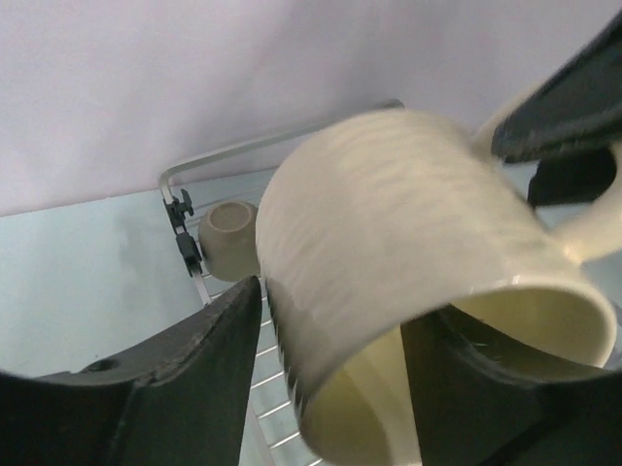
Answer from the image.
Distance of the small beige cup at (230,238) from the lens? (Unit: centimetres) Number only.
=> 36.0
depth of the point at (213,85)
(Unit: centimetres) Number only.
=> 47.2
Quick one: depth of the point at (338,249)? (Unit: centimetres) Number only.
=> 10.7
What's the depth of the point at (96,91) in this frame? (Unit: centimetres) Number only.
=> 44.7
Where along the depth axis is the point at (137,76), counting from the camera? (Unit: centimetres) Number only.
=> 44.4
what depth is the point at (493,280) at
(Unit: centimetres) Number only.
=> 8.7
depth from camera for the point at (540,183)
(Unit: centimetres) Number only.
=> 13.1
